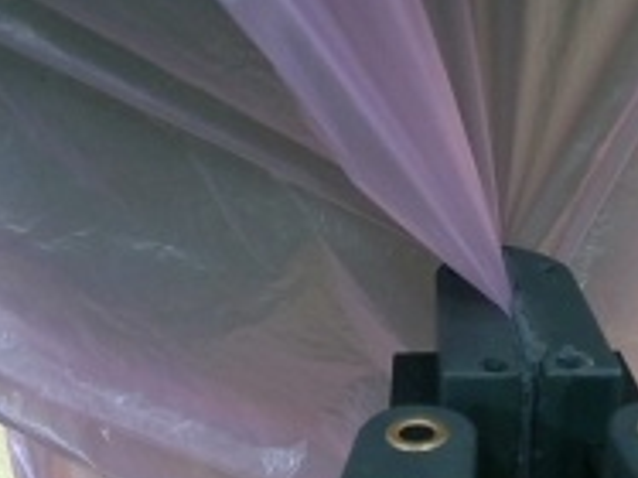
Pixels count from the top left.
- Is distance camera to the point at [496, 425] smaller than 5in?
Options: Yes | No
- Yes
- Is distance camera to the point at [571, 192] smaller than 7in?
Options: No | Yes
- Yes
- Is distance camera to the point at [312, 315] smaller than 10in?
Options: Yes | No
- Yes
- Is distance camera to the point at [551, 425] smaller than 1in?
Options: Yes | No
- No
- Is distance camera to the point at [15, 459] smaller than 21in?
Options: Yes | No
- Yes
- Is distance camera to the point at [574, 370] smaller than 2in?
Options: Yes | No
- No
